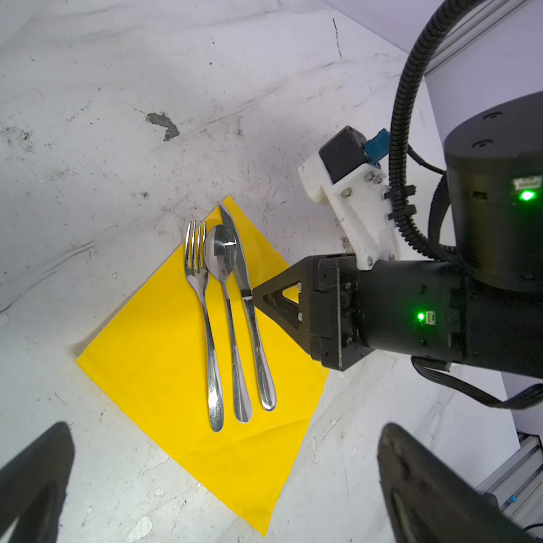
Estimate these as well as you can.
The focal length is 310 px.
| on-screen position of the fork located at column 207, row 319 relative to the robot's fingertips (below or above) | above |
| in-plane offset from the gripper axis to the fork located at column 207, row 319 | left: 1.7 cm and down: 7.0 cm |
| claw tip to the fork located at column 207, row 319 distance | 17.4 cm |
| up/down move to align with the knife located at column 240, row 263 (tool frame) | down: 4.0 cm |
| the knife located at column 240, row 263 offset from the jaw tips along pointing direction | 20.2 cm |
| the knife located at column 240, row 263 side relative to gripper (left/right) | right |
